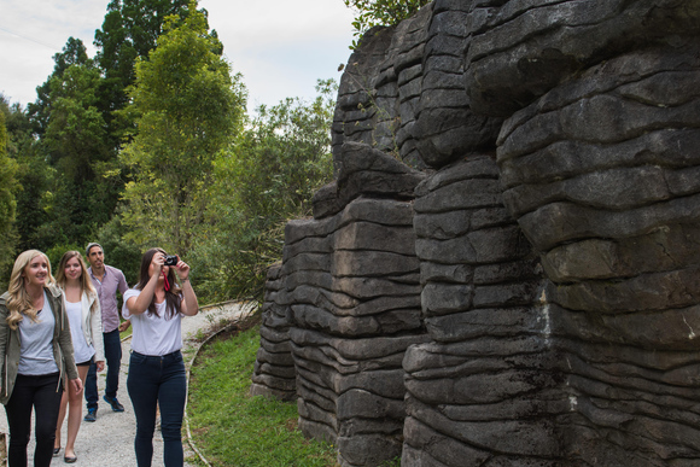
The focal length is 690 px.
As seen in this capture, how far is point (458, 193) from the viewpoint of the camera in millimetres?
5061

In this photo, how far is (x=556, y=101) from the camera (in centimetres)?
400

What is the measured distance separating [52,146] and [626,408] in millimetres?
40077

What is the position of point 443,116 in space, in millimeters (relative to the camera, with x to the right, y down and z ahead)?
(725, -904, 5371)

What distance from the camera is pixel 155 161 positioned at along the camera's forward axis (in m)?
26.8

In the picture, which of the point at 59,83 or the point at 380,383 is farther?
the point at 59,83

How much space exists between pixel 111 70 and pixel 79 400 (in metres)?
36.3

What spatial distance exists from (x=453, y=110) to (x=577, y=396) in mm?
2296

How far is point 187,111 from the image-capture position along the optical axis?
25329 mm

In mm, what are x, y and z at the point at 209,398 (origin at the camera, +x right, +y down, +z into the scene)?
(-2076, 2451, 10343)

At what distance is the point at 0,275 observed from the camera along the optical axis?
28.3 m

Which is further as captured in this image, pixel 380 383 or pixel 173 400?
pixel 380 383

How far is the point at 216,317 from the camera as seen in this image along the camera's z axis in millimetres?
18475

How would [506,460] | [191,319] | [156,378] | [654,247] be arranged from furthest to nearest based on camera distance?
[191,319], [156,378], [506,460], [654,247]

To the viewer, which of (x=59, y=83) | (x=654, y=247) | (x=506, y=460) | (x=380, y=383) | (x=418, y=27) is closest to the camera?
(x=654, y=247)

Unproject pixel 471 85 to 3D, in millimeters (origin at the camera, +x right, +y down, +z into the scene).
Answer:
(802, -979, 4581)

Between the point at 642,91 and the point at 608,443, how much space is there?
220 centimetres

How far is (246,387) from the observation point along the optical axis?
1100 cm

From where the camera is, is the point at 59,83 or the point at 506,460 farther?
the point at 59,83

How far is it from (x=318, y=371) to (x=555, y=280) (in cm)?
393

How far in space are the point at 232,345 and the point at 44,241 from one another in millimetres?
25297

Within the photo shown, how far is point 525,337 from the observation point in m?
4.68

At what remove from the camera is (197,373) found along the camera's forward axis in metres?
12.4
